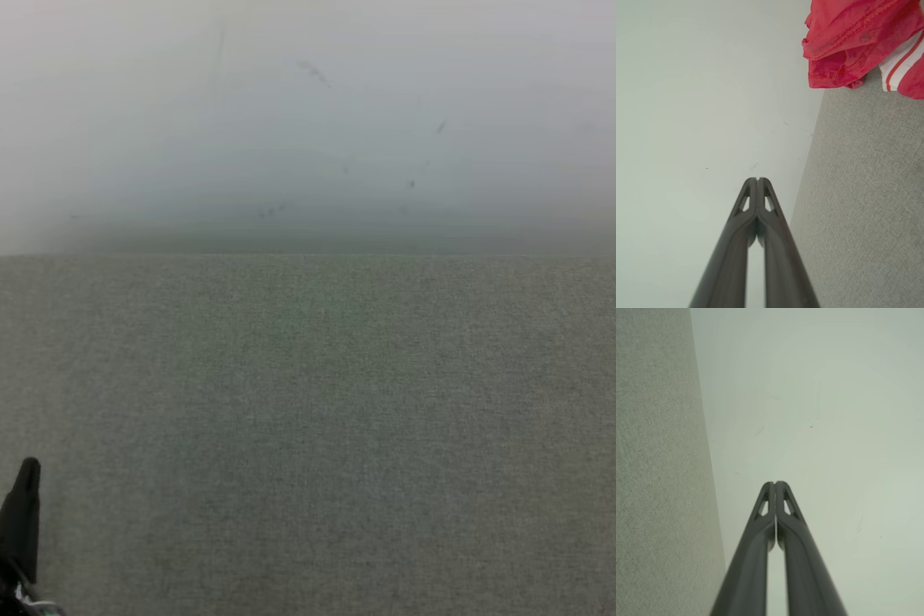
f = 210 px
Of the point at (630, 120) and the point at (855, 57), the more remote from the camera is the point at (630, 120).
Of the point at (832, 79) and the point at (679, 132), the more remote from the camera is the point at (679, 132).
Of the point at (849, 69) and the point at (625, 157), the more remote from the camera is the point at (625, 157).
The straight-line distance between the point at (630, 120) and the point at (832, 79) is 15.8 inches.
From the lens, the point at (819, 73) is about 6.9 inches away.
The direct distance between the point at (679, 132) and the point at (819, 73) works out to 13.2 inches.
